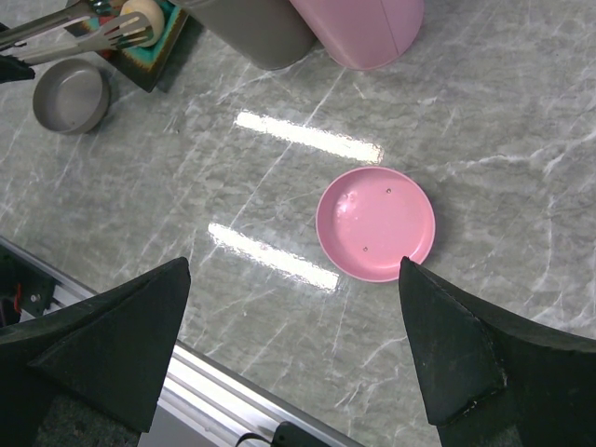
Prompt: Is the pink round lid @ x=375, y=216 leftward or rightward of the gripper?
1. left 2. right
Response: 2

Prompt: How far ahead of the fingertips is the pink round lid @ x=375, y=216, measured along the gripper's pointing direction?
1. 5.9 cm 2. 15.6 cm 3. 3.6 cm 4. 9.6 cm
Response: 2

